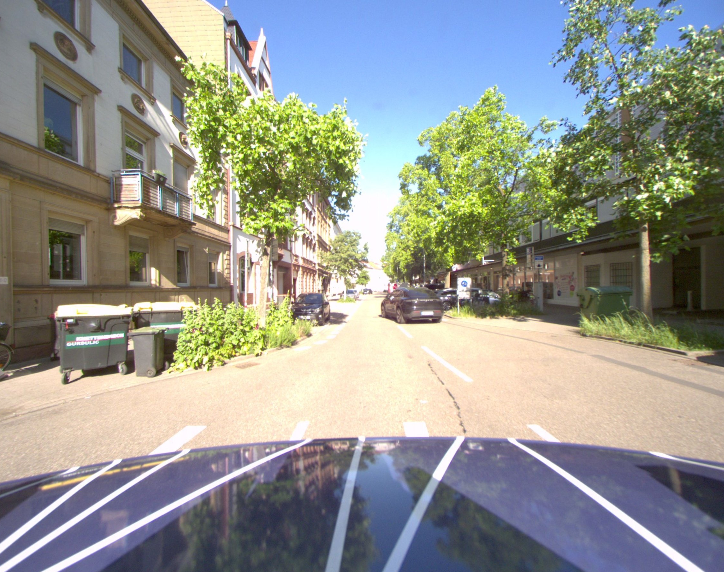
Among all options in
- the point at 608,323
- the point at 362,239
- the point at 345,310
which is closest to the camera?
the point at 608,323

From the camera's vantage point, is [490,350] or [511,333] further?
[511,333]

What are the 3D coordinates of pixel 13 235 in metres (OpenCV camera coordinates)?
(-7.61, -1.09, 6.40)

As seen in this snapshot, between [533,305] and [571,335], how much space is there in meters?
6.38

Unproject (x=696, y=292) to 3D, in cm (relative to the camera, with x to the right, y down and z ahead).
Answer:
(1688, 31, 1469)

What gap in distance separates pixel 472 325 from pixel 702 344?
7052 millimetres

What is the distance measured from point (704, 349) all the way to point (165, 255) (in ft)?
54.4

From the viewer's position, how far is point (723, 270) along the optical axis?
46.4ft

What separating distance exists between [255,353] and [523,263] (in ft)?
84.7

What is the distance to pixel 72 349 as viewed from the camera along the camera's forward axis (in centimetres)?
509

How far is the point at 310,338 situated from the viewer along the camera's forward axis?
1023cm

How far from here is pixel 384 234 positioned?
186 ft

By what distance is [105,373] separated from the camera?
17.7ft

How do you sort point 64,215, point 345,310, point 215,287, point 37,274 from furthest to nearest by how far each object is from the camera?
point 345,310, point 215,287, point 64,215, point 37,274

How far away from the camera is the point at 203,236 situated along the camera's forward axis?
1352 cm

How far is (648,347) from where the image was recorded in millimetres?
7536

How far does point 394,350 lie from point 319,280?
34981mm

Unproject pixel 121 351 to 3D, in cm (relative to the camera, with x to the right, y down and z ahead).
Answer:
(-459, 125, 555)

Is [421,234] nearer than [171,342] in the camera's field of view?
No

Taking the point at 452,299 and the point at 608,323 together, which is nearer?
the point at 608,323

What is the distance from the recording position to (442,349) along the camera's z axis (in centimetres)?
808

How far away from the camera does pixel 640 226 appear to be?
835 cm

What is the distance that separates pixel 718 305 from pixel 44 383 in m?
24.8
